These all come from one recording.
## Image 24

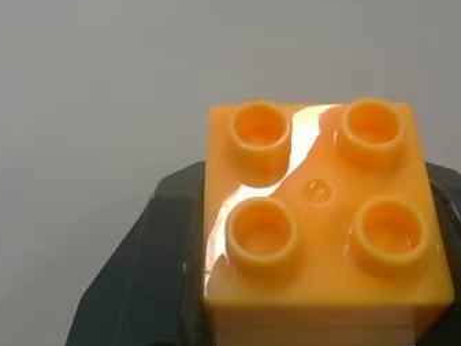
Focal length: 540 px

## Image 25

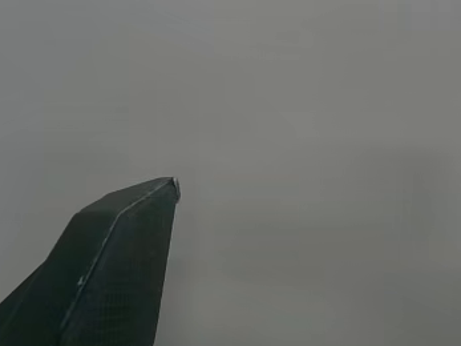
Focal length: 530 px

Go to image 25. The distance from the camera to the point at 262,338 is ten centimetres.
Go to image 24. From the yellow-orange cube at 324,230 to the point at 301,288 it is one centimetre.
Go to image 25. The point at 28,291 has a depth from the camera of seven centimetres.
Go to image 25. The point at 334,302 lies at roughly eleven centimetres from the camera.
